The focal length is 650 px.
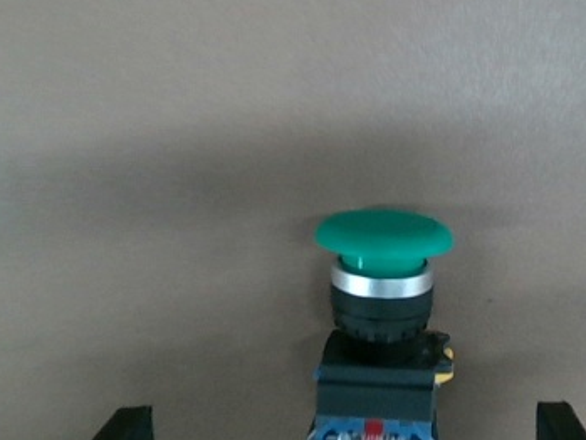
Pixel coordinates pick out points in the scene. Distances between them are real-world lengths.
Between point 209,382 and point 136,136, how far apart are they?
8.0 centimetres

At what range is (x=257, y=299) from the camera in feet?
0.68

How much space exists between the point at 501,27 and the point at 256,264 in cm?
10.2

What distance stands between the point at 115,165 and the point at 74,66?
32 mm

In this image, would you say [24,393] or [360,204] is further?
[24,393]

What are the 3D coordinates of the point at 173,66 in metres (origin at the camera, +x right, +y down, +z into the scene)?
(-0.035, -0.046, 0.199)

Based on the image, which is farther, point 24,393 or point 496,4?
point 24,393

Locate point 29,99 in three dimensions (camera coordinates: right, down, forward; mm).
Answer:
(-79, -37, 209)

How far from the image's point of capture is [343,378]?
0.18 meters

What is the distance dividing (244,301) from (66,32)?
97 mm

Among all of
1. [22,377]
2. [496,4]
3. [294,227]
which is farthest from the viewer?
[22,377]

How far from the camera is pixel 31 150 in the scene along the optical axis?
0.694 ft

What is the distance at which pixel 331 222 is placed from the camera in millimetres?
188

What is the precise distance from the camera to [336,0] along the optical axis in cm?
18.7

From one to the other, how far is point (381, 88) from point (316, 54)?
0.02m

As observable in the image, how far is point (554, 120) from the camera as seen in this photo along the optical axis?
181 millimetres

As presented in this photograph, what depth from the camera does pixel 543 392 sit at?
19.6 cm

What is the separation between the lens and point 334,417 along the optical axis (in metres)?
0.18

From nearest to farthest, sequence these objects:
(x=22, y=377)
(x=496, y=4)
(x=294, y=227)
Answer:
1. (x=496, y=4)
2. (x=294, y=227)
3. (x=22, y=377)

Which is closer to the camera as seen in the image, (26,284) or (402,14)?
(402,14)

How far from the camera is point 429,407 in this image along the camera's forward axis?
6.86 inches

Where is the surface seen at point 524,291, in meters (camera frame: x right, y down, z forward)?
(0.070, 0.022, 0.191)

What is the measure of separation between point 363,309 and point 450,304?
0.03 m
